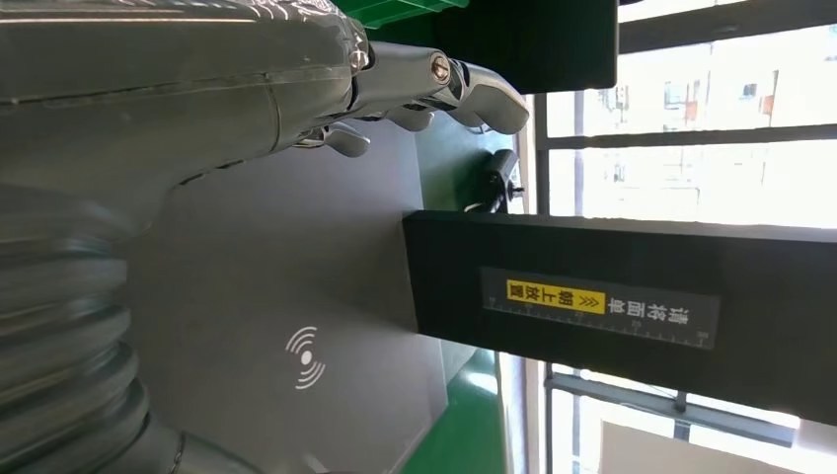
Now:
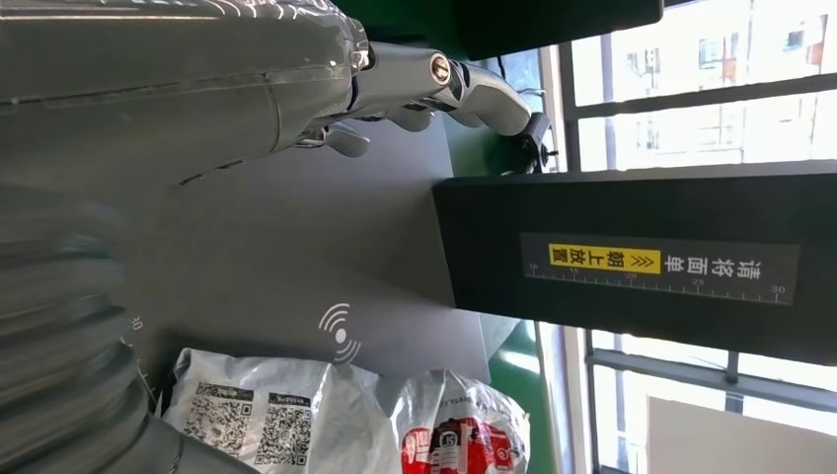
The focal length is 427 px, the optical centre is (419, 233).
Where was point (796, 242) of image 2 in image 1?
[717, 294]
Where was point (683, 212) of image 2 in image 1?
[625, 261]
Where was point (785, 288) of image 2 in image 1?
[708, 334]
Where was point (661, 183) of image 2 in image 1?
[608, 233]
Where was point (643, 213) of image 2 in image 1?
[591, 259]
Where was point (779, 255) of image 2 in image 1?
[704, 304]
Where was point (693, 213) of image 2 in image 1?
[634, 262]
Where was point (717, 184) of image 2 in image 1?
[654, 238]
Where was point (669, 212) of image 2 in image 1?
[614, 260]
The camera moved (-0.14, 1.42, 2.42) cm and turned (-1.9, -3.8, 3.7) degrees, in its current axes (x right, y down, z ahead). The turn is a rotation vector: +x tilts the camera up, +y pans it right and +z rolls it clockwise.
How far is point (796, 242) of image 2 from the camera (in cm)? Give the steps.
Match in image 1: (717, 294)
Lens distortion: small
Without the rotation = (717, 294) rotated by (1.9, 3.8, -3.7) degrees = (763, 261)
Shift in x = 763 - 796 = -33 px
Pixels from centre = 763 - 419 = 344 px
Depth = (focal length × move right - pixels from centre × move ahead) / shift = (427 × (-0.14) - 344 × 2.42) / (-33) = (-59.78 - 832.48) / (-33) = -892.26 / (-33) = 27.0 cm
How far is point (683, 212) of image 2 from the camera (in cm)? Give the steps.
Match in image 1: (625, 261)
Lens distortion: small
Without the rotation = (625, 261) rotated by (1.9, 3.8, -3.7) degrees = (662, 233)
Shift in x = 662 - 683 = -21 px
Pixels from centre = 662 - 419 = 243 px
Depth = (focal length × move right - pixels from centre × move ahead) / shift = (427 × (-0.14) - 243 × 2.42) / (-21) = (-59.78 - 588.06) / (-21) = -647.84 / (-21) = 30.8 cm
